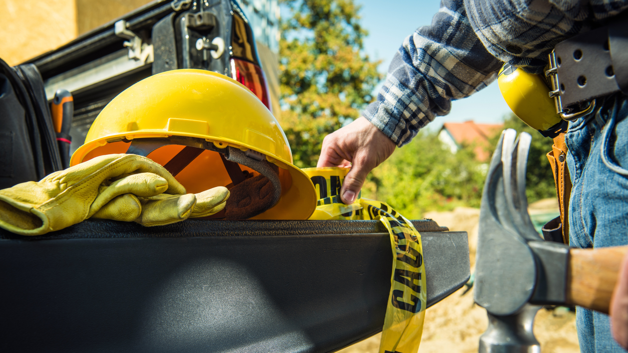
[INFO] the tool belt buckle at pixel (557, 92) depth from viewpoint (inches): 19.5
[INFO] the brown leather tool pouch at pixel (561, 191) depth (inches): 22.9
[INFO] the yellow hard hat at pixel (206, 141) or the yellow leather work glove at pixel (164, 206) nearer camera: yellow leather work glove
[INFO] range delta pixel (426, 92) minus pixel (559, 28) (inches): 10.0
